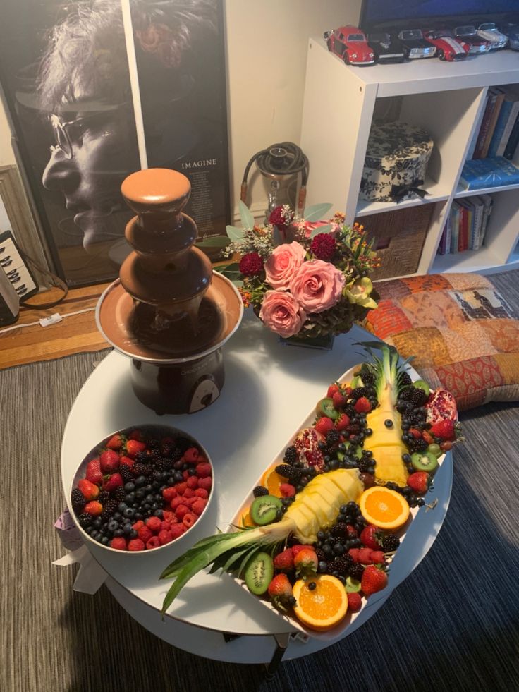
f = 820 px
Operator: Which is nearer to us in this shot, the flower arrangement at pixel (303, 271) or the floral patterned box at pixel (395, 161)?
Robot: the flower arrangement
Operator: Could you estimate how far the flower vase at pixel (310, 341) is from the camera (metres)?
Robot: around 1.597 metres
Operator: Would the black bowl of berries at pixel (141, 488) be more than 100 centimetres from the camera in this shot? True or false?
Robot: true
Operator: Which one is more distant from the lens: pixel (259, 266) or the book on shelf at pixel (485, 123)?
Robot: the book on shelf at pixel (485, 123)
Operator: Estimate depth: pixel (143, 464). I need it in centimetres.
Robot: around 134.4 centimetres
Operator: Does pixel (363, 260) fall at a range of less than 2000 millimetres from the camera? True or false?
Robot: true
